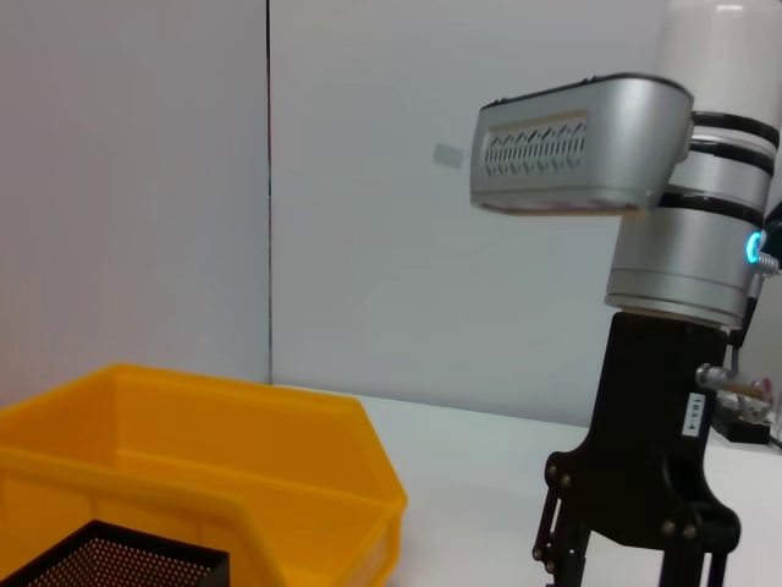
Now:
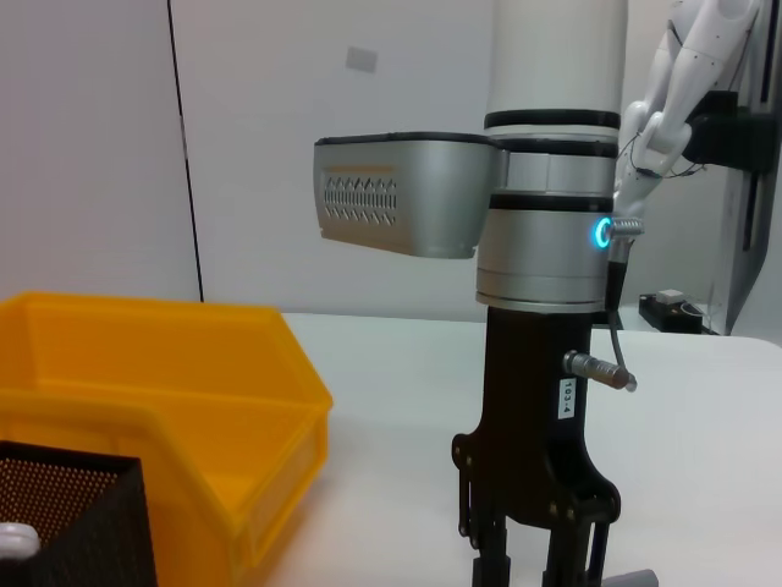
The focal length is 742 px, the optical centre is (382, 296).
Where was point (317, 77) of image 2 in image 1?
[403, 169]
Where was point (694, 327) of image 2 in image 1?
[762, 436]
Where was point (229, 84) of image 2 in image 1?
[317, 171]
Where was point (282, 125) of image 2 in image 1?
[365, 212]
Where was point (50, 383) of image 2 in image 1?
[130, 455]
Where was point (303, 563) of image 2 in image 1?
out of view
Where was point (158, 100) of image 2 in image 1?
[250, 183]
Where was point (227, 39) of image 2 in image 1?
[321, 129]
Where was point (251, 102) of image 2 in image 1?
[337, 188]
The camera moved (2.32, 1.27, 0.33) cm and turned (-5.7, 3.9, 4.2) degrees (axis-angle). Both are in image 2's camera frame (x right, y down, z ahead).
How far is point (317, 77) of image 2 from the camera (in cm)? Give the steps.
In image 1: (403, 169)
Lens distortion: small
Without the rotation = (403, 169) rotated by (5.7, -3.9, -4.2) degrees = (340, 92)
Shift in x = 340 - 317 = 23 px
Pixels from centre = 340 - 382 = -42 px
Depth = (focal length · move right - pixels from centre · move ahead) / shift = (742 · 2.32 - (-42) · 0.33) / 23 = (1721.44 - (-13.86)) / 23 = 1735.3 / 23 = 75.4 cm
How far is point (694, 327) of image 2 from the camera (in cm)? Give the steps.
In image 1: (762, 436)
Lens distortion: small
Without the rotation = (762, 436) rotated by (5.7, -3.9, -4.2) degrees = (702, 333)
Shift in x = 702 - 694 = 8 px, too small to triangulate
Estimated depth ≈ 204.0 cm
